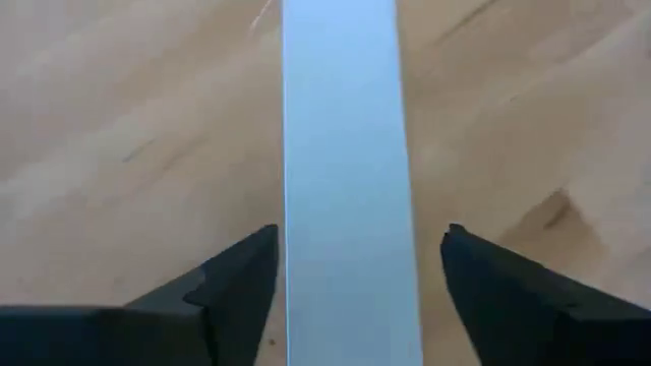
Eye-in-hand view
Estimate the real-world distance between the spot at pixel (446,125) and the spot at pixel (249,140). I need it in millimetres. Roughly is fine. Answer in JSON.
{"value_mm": 88}
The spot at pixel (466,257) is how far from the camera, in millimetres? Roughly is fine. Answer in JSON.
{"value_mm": 90}
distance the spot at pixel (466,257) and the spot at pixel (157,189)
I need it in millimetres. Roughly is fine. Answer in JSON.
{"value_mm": 118}
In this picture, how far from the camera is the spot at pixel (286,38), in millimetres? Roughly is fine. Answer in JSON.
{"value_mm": 146}
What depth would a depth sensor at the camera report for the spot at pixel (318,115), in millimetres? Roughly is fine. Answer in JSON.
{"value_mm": 138}
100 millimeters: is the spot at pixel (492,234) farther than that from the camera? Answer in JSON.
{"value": true}
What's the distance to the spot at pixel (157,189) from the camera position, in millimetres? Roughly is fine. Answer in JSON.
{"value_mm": 134}
